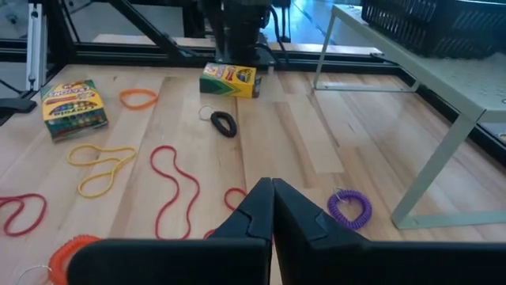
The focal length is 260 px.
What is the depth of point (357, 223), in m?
0.271
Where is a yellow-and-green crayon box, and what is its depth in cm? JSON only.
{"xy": [227, 80], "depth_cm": 45.6}
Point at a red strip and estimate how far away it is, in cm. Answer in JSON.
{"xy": [20, 197], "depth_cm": 27.0}
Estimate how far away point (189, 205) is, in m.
0.279
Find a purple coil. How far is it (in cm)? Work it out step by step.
Location: (345, 194)
Endpoints: (336, 193), (365, 223)
Apparent size = √((365 - 336)² + (223 - 193)²) = 42 px
True size ≈ 4.4 cm
Depth = focal length · true size / apparent size = 260 · 4.4 / 42 = 27.2 cm
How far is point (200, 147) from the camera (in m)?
0.354
